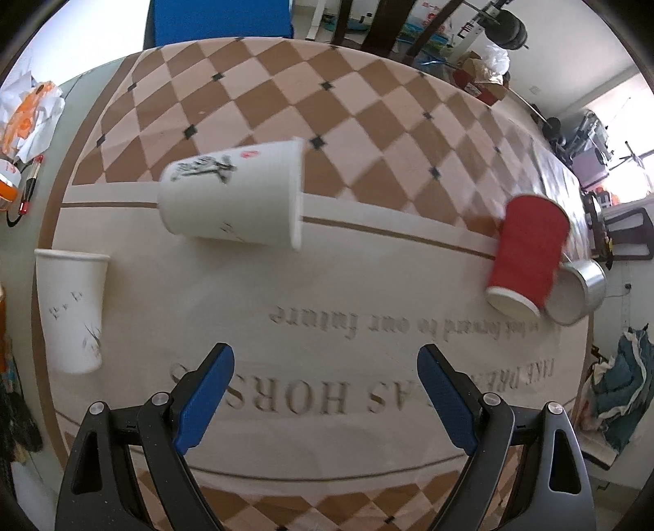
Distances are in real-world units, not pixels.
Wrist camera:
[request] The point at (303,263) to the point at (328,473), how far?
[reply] around 179 millimeters
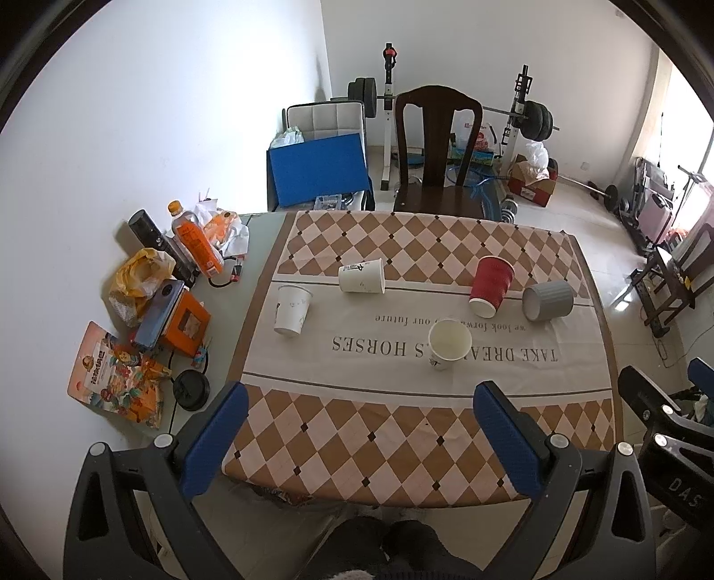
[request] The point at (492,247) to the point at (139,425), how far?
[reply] around 974 millimeters
